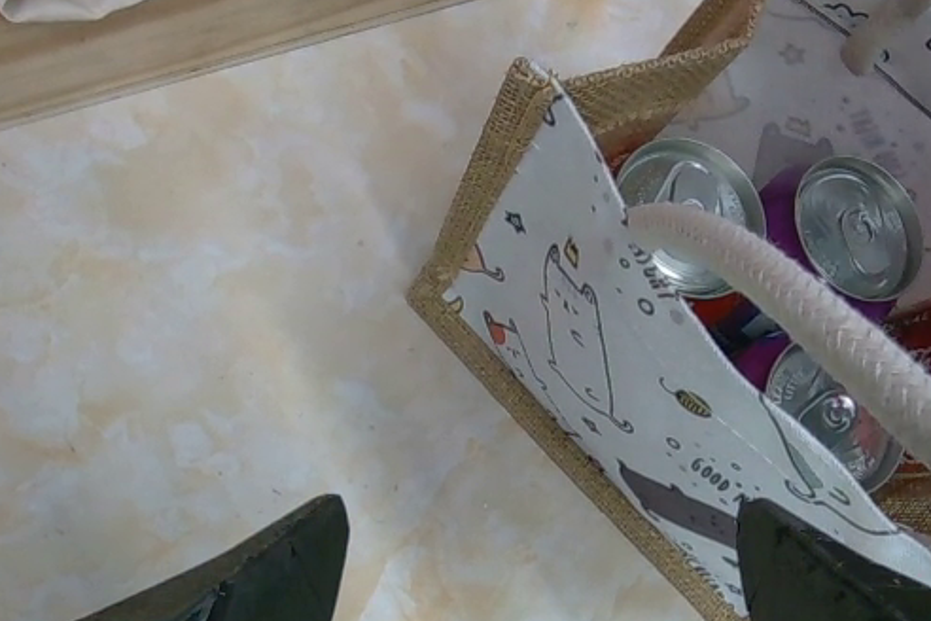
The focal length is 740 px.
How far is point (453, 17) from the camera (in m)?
0.35
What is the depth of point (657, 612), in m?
0.33
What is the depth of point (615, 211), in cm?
17.8
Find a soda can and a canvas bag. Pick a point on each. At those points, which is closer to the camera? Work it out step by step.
Soda can: at (799, 385), depth ≈ 23.0 cm
Canvas bag: at (627, 101), depth ≈ 19.8 cm
Compare the depths: 19.8 < 23.0
Answer: canvas bag
